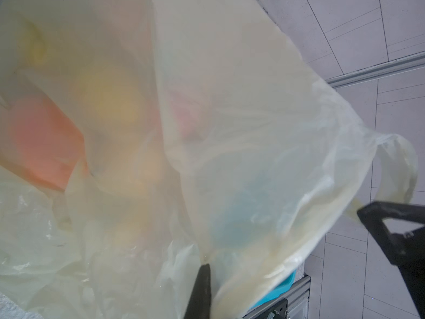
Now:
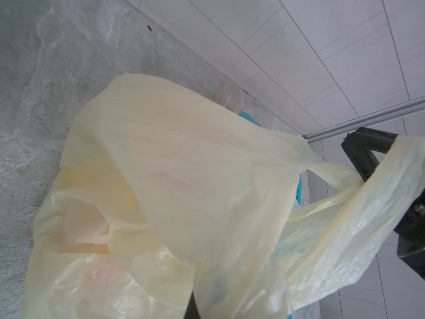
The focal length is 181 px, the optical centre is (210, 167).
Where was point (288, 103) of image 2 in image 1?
[313, 33]
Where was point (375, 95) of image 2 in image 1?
[419, 30]
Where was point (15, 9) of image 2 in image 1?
out of view
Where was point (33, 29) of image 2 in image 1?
out of view
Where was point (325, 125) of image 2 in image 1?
[347, 69]
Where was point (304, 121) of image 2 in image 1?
[325, 60]
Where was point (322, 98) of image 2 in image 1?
[355, 29]
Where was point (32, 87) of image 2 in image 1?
out of view
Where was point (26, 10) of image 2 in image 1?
out of view
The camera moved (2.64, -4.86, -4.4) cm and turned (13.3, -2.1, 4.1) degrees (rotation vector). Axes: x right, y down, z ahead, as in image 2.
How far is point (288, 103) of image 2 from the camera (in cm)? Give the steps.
In image 1: (313, 33)
Lens distortion: small, but non-square pixels can throw off triangulation
Depth by eye ≈ 64.1 cm
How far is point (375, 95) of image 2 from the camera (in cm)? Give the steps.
In image 1: (419, 30)
Lens distortion: small, but non-square pixels can throw off triangulation
Depth by eye ≈ 58.6 cm
